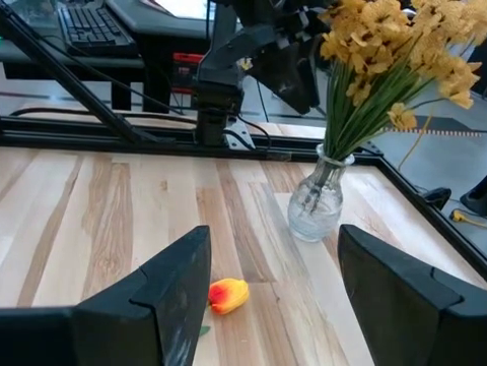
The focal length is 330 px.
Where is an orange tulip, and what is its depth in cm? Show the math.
Position in the image: (227, 290)
Edges: (228, 279), (228, 312)
Span in pixels = 312 − 279 = 33 px
Physical span ≈ 3.4 cm
Depth = focal length × physical span / span in pixels = 330 × 3.4 / 33 = 34.0 cm
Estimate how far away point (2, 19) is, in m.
0.440
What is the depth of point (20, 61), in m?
0.788
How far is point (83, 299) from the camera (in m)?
0.341
